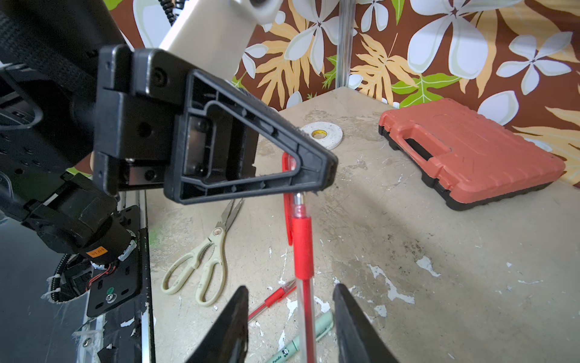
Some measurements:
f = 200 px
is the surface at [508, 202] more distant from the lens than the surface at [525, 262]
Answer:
Yes
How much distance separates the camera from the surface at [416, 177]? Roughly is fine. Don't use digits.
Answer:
Four hundred twenty-one millimetres
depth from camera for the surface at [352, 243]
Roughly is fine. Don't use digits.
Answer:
Three hundred thirty-eight millimetres
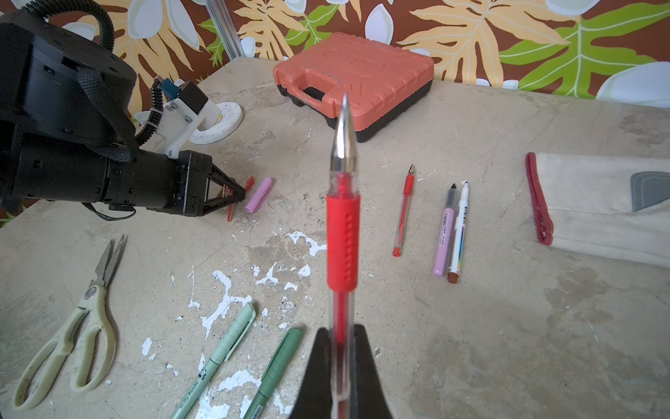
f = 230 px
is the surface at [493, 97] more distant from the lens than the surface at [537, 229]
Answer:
Yes
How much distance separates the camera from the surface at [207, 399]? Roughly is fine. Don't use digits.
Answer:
Two hundred twenty-four millimetres
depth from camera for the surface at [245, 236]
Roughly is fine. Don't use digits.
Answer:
Three hundred twenty-four millimetres
